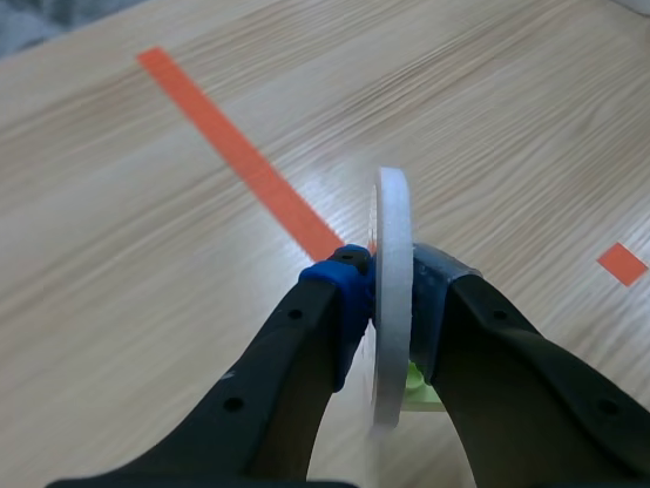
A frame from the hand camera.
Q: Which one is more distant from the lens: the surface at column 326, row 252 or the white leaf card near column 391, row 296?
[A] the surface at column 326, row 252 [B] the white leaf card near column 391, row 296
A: [A]
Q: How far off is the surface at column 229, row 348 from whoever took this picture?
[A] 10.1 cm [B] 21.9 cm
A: [B]
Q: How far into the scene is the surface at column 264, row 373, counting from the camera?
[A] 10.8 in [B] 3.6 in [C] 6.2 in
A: [B]
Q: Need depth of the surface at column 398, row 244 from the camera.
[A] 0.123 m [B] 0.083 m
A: [A]
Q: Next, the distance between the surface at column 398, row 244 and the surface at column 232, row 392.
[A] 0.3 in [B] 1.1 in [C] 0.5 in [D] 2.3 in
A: [D]
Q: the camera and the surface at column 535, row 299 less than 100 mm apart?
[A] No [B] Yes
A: [A]
